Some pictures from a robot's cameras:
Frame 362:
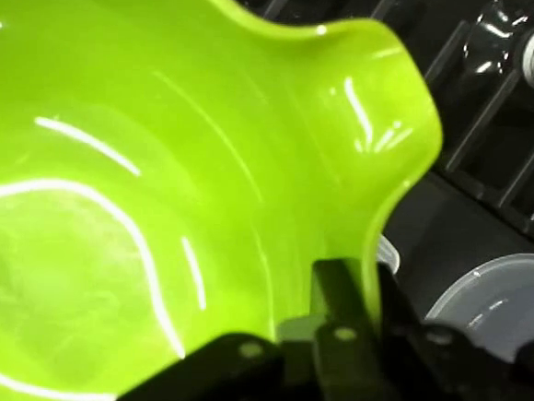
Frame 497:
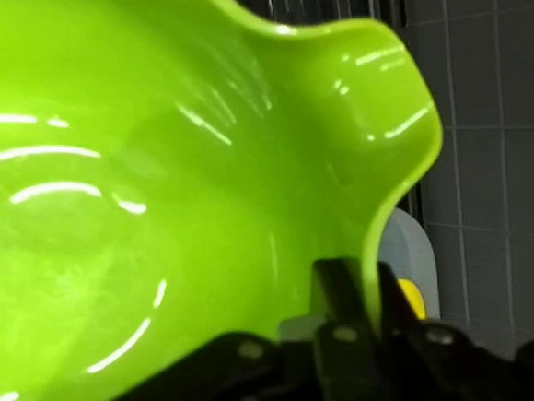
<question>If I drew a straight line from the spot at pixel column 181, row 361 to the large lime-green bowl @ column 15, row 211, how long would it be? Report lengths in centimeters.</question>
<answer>13.1 cm</answer>
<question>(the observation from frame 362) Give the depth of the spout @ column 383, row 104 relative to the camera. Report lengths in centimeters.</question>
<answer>17.7 cm</answer>
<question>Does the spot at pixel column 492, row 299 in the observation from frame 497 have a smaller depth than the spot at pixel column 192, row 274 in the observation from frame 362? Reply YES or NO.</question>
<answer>NO</answer>
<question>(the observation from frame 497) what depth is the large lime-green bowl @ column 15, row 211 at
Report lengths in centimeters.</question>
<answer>22.2 cm</answer>
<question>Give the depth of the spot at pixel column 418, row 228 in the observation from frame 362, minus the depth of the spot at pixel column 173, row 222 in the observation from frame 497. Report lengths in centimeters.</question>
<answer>27.2 cm</answer>
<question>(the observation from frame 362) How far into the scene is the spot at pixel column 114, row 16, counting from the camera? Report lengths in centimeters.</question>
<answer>18.6 cm</answer>
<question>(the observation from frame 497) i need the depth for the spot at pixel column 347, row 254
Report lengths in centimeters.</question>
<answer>17.8 cm</answer>
